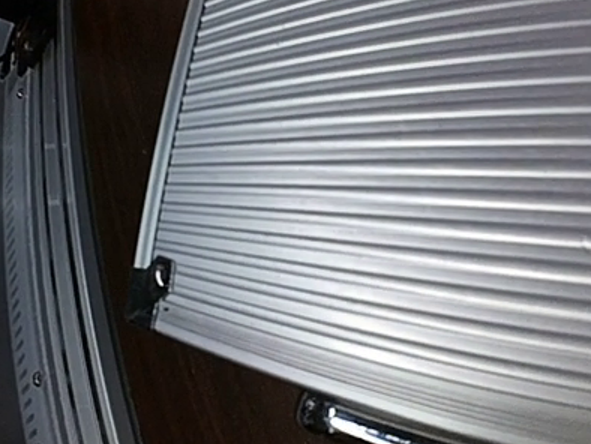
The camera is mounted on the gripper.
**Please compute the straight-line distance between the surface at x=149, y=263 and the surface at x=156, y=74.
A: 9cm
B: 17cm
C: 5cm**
B

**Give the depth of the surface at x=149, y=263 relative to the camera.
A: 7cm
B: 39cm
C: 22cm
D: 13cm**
D

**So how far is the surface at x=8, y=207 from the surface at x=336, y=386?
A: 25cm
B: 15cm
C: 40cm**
C

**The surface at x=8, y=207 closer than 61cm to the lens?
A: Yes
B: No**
A

